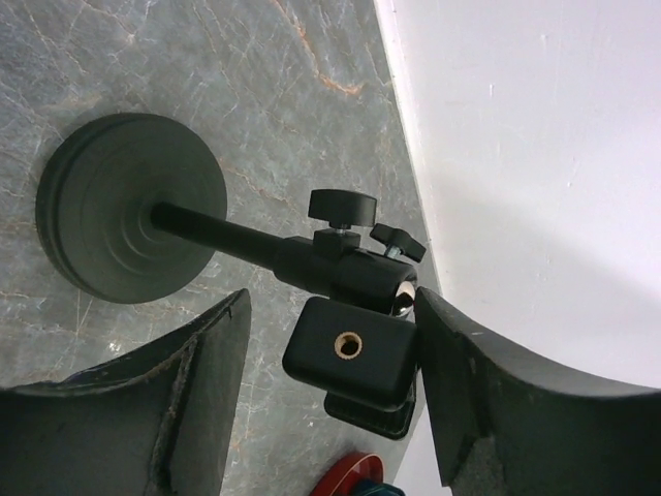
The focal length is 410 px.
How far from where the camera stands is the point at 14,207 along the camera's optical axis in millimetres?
191

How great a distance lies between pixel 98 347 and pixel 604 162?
52.7 cm

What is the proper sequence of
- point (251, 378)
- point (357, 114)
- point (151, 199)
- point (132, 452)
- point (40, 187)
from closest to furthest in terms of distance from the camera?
point (132, 452) < point (40, 187) < point (151, 199) < point (251, 378) < point (357, 114)

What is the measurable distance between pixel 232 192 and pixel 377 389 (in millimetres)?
229

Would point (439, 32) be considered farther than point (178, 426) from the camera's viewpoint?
Yes

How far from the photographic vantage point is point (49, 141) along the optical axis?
19.6cm

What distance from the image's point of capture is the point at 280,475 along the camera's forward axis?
456mm

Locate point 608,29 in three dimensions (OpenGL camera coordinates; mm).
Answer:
(242, 195, -356)

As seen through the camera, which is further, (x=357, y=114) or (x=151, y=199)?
(x=357, y=114)

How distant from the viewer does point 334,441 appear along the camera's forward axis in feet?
1.834

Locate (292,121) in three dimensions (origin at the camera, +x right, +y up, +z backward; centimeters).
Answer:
(-3.7, 10.8, -34.1)

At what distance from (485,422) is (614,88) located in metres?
0.440

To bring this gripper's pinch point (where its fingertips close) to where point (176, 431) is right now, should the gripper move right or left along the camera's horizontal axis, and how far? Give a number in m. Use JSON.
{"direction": "left", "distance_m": 0.031}

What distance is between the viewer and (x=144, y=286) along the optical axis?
0.239 metres

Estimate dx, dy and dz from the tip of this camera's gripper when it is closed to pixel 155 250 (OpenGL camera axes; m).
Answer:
(-0.105, 0.018, -0.088)

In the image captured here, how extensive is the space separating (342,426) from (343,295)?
47.5 centimetres

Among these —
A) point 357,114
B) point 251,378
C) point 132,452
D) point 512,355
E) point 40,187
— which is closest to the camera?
point 132,452

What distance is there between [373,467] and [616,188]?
0.543 m

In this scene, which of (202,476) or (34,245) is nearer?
(202,476)

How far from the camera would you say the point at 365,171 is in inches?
18.09

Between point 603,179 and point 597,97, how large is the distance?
114 mm

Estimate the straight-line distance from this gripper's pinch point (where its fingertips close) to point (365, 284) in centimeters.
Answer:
1.3

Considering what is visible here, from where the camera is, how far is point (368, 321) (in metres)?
0.115

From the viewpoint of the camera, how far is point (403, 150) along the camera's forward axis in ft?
1.745

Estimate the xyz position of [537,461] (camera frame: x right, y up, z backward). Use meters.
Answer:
(0.031, -0.033, -0.062)

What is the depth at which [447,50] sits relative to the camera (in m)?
0.439

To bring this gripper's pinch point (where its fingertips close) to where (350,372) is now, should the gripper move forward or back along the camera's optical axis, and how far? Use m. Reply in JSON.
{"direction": "back", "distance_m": 0.040}
